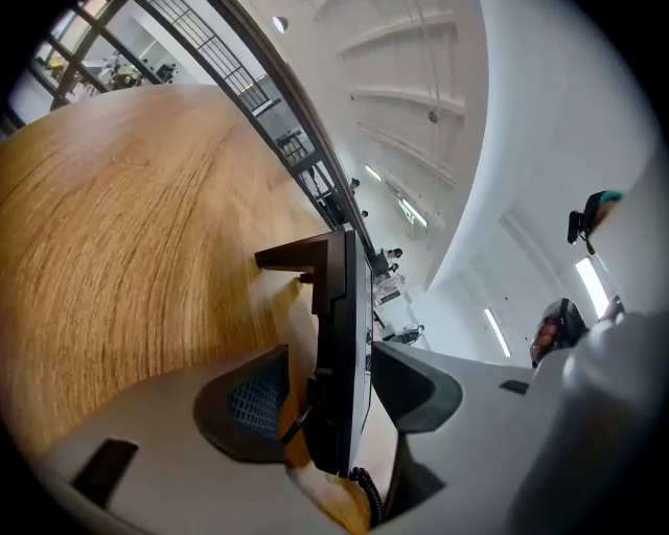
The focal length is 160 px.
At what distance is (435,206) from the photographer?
138.21 inches

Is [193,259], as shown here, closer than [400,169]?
Yes

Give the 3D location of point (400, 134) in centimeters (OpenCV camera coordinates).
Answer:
(176.7, -341.2, 314.6)

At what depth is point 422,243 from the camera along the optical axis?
453.3 centimetres

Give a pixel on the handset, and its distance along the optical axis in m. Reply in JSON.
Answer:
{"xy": [339, 313], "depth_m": 0.103}

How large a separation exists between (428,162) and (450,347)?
4799 mm

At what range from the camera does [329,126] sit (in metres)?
4.49

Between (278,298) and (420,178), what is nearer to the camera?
(278,298)

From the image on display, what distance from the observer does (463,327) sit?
348.6 centimetres

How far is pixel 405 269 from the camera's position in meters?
4.56

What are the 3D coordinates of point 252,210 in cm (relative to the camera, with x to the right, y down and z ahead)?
(-10.7, -7.6, 19.3)

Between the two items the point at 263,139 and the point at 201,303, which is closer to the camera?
the point at 201,303

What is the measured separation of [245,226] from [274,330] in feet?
0.39

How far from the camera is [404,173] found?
4.02m

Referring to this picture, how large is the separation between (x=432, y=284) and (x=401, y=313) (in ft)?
4.14

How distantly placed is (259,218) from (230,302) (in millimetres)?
140

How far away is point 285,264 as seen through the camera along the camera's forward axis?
0.14 metres

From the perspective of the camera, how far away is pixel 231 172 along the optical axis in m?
0.18

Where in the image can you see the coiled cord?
(374,501)
